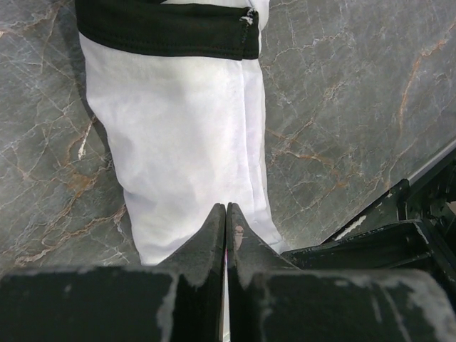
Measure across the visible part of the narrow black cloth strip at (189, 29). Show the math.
Actual size ≈ 8.5 cm
Edge pixels: (78, 23), (258, 33)
Size in pixels = √((258 − 78)² + (33 − 23)²) = 180 px
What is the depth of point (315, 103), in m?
0.24
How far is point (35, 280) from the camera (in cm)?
3.3
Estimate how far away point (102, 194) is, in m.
0.16
